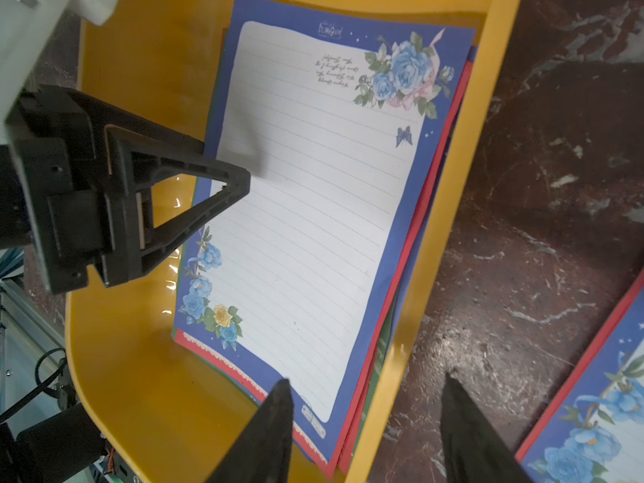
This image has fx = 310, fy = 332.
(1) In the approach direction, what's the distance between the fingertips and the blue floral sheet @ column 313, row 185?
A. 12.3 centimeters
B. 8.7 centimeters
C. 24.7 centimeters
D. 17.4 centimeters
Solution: A.
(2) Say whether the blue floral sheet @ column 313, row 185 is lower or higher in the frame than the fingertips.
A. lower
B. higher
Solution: B.
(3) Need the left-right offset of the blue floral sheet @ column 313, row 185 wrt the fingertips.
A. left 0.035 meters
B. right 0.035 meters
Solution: A.
